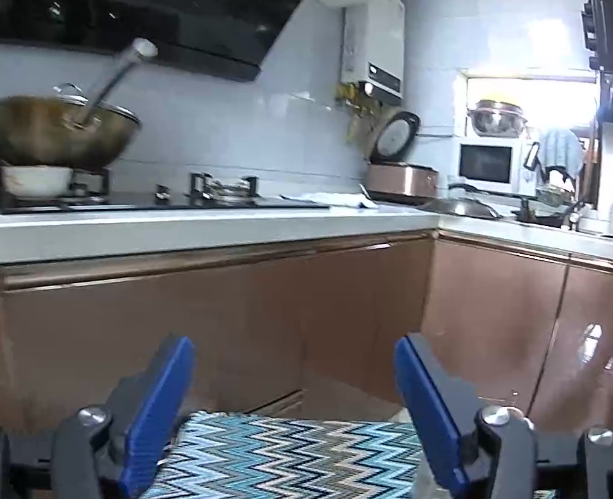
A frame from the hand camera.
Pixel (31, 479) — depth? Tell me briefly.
Pixel (31, 479) has a depth from the camera of 6.3 cm.
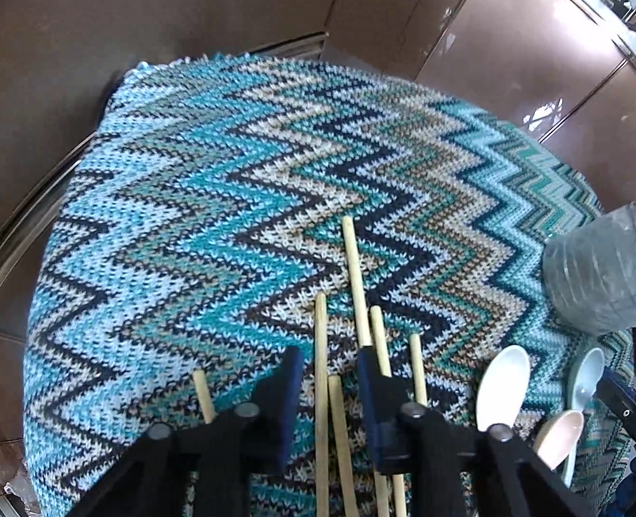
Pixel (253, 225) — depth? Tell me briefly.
Pixel (253, 225) has a depth from the camera of 14.9 cm.
